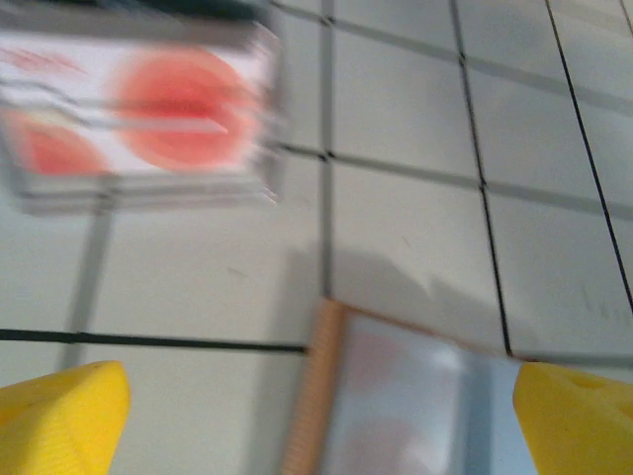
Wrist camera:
Compared with the point at column 23, row 445, the point at column 130, row 85 is farther from the lens by 7.7 centimetres.
Compared with the point at column 83, row 40, the point at column 269, row 271 is farther from the lens by 5.2 centimetres.
Compared with the point at column 78, row 399, the point at column 268, row 118 is farther from the lens by 9.2 centimetres.
distance from the point at column 78, row 399 to the point at column 268, row 118 is roughly 12.7 centimetres
The estimated depth of the point at column 224, row 287 from the camera is 17.0 centimetres.
The point at column 130, row 85 and the point at column 83, row 40 are 1.9 centimetres apart.
